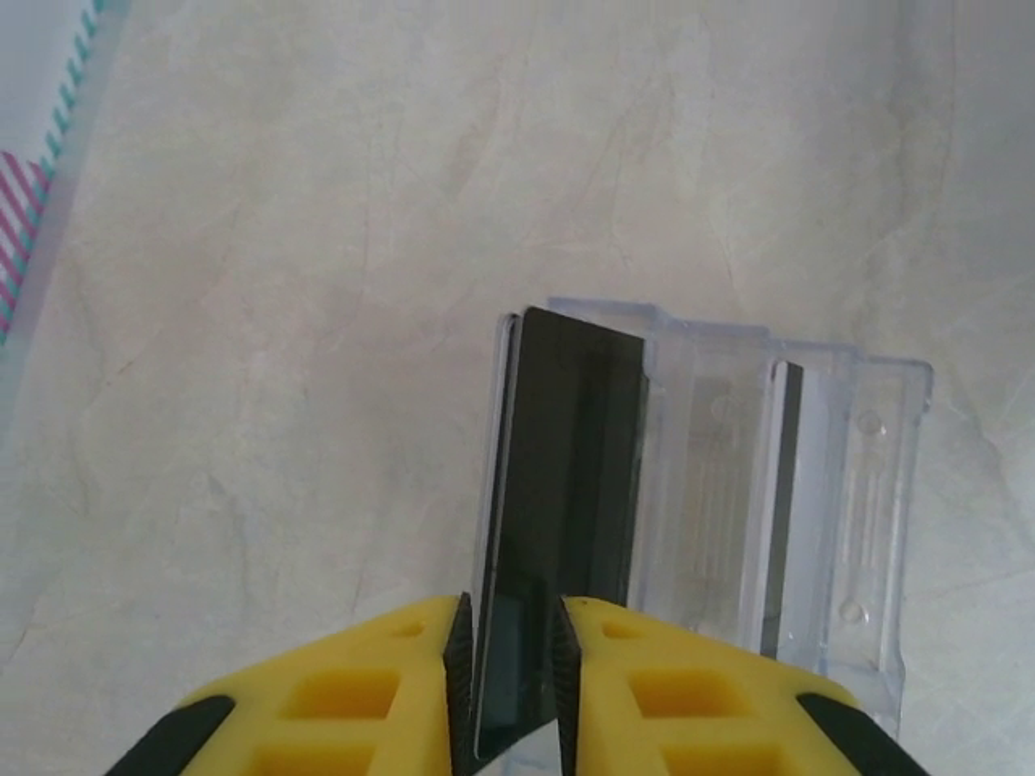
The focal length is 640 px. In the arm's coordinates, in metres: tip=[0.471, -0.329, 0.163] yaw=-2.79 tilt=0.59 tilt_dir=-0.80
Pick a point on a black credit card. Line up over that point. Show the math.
Black credit card: pixel (557, 485)
Spot straight below the gripper: (553, 585)
Offset right in the image: about 0.000 m
Offset up in the image: about 0.018 m
Image right, in the arm's axes = (cos(yaw), sin(yaw)) = (cos(-2.79), sin(-2.79)) = (-0.939, -0.344)
Image up, in the arm's axes = (-sin(yaw), cos(yaw)) = (0.344, -0.939)
Move = offset right * image right + offset up * image up = 0.000 * (-0.939, -0.344) + 0.018 * (0.344, -0.939) = (0.006, -0.017) m
New position = tip + move = (0.471, -0.329) + (0.006, -0.017) = (0.477, -0.346) m
Distance to move = sqrt(0.006^2 + (-0.017)^2) = 0.018 m
Lined up to begin with (within 0.02 m)? 0.018 < 0.02, so yes
